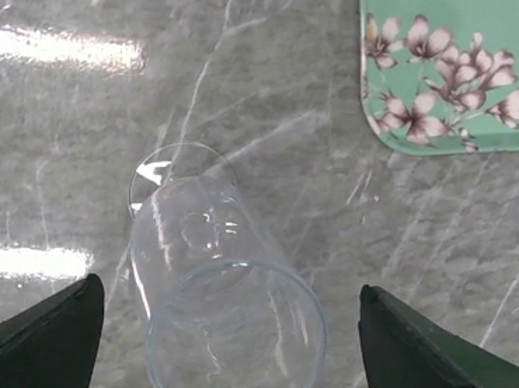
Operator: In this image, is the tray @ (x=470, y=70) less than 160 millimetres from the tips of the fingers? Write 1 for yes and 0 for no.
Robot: 0
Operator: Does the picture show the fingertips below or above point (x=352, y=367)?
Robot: above
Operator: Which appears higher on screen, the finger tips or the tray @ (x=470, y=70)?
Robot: the tray @ (x=470, y=70)
